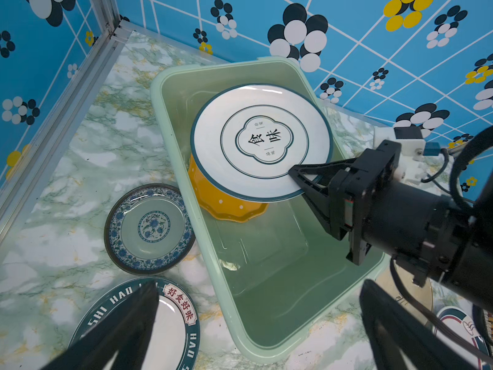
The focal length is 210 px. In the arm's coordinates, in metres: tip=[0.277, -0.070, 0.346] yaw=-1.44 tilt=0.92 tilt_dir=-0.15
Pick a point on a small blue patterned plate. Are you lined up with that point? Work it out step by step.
Small blue patterned plate: pixel (148, 229)
Spot straight below the gripper: (207, 277)
Gap right in the image ≈ -0.092 m
Gap up in the image ≈ 0.071 m
Image right, in the arm's axes = (cos(yaw), sin(yaw)) = (cos(-1.44), sin(-1.44)) = (0.130, -0.991)
Image up, in the arm's axes = (-sin(yaw), cos(yaw)) = (0.991, 0.130)
Move = gap right × image right + gap up × image up = -0.092 × (0.130, -0.991) + 0.071 × (0.991, 0.130) = (0.058, 0.100) m
Goal = tip + move = (0.277, -0.070) + (0.058, 0.100) = (0.335, 0.030) m
Distance to move = √(0.058² + 0.100²) = 0.116 m
Lined up (within 0.02 m)? 0.116 ≥ 0.02, so no
